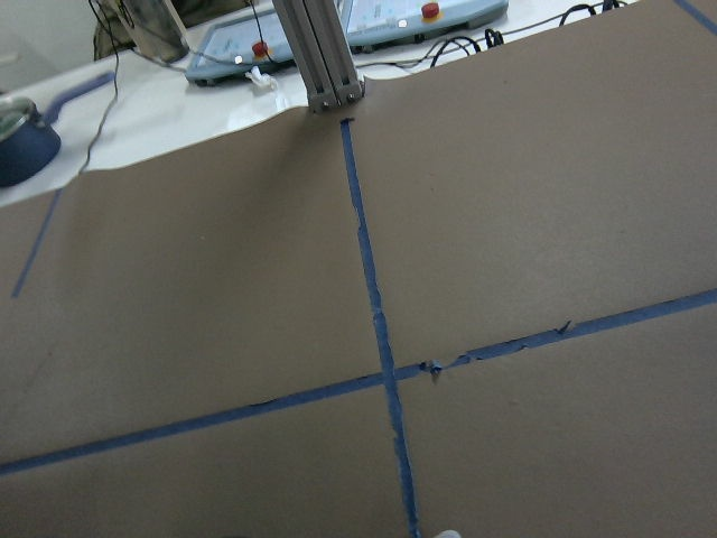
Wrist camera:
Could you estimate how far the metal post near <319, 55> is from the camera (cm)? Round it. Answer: 58 centimetres.
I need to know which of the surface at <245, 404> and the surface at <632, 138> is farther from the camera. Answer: The surface at <632, 138>.
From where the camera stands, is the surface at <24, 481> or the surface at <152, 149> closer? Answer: The surface at <24, 481>.
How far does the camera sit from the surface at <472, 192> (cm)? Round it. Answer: 48 centimetres.
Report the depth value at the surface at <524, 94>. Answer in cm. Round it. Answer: 55 centimetres.
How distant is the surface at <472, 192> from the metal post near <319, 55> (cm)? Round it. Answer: 24 centimetres.
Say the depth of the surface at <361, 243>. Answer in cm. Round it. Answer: 48 centimetres.
